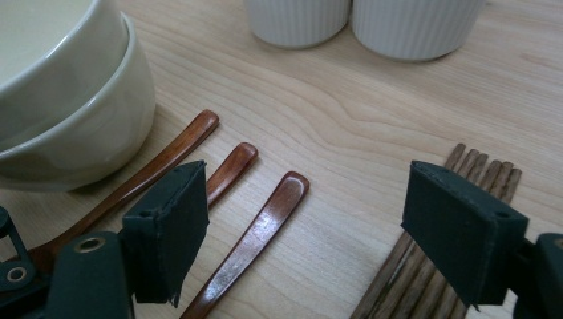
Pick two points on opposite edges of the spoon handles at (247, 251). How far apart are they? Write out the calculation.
True size ≈ 1.3 cm
Endpoints: (236, 243), (257, 259)
Apparent size = √((257 − 236)² + (259 − 243)²) = 26 px
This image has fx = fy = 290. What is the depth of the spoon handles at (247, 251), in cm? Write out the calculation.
Distance from the camera = focal length × true size / apparent size = 290 × 1.3 / 26 = 14.5 cm
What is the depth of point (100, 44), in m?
0.12
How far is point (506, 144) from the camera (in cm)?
16.2
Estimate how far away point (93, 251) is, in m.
0.06
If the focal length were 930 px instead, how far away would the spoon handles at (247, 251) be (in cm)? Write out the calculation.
Distance from the camera = focal length × true size / apparent size = 930 × 1.3 / 26 = 46.5 cm
